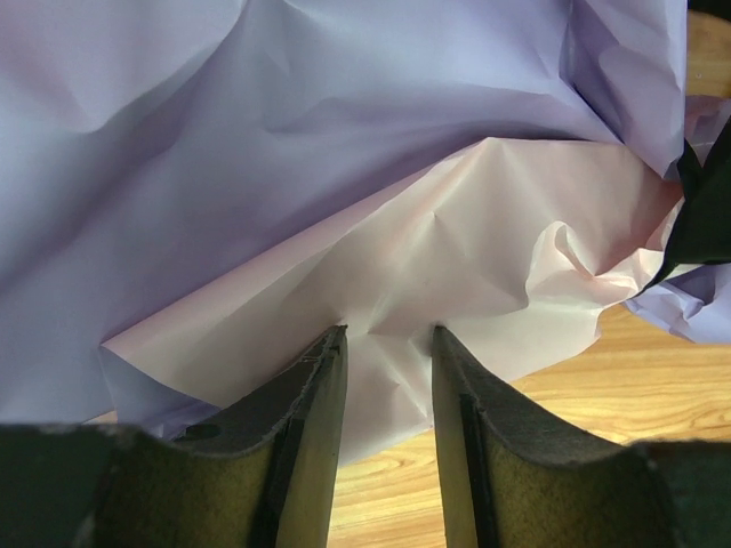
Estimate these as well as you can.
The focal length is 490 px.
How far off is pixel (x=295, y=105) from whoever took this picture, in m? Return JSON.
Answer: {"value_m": 0.116}
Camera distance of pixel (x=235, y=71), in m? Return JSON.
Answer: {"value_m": 0.109}
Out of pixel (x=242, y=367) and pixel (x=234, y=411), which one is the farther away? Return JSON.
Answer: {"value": "pixel (x=242, y=367)"}
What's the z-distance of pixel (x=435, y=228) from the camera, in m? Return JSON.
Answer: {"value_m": 0.135}
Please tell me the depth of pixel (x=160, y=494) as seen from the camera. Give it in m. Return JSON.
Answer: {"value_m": 0.035}
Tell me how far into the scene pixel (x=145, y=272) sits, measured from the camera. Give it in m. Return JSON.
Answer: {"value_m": 0.124}
